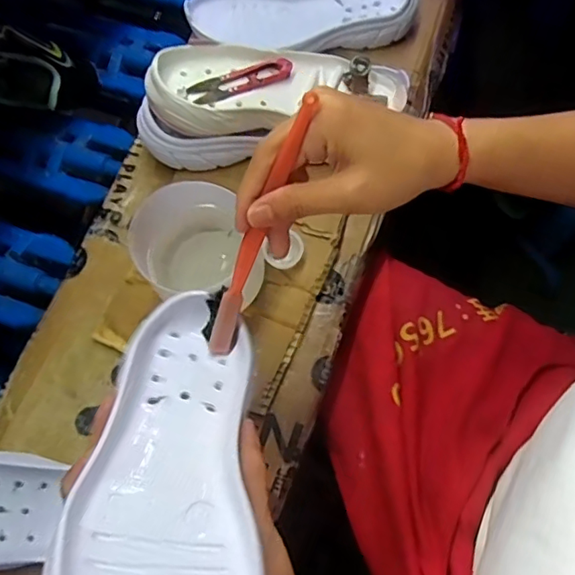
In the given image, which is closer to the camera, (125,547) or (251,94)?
(125,547)

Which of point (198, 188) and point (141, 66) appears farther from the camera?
point (141, 66)

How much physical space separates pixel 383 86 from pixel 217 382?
345 mm

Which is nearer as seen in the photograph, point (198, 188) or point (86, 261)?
point (198, 188)

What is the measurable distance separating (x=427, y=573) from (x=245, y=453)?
0.686ft

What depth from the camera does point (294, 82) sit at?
0.500 metres

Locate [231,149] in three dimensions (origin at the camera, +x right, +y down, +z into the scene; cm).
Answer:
(-5.1, -12.8, 50.1)

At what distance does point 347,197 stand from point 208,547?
0.606 ft

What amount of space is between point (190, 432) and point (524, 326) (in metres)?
0.367

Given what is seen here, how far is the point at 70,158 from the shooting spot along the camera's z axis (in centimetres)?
59.2

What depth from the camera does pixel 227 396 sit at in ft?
1.058

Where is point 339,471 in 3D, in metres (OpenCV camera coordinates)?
(0.047, 0.165, 0.488)

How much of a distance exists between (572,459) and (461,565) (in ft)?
0.564

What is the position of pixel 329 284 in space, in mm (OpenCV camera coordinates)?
(39, -3, 490)

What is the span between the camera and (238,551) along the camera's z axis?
0.258 metres

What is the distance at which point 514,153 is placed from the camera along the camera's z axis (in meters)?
0.313

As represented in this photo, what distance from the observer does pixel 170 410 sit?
1.020 feet

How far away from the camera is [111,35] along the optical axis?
656mm

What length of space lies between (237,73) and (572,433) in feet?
1.303

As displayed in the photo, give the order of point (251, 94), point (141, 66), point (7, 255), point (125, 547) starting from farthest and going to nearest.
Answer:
point (141, 66), point (7, 255), point (251, 94), point (125, 547)

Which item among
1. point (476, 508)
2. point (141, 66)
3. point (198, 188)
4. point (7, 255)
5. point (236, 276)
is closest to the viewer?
point (236, 276)

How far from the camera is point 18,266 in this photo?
55.1 cm

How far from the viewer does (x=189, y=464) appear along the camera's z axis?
290 mm
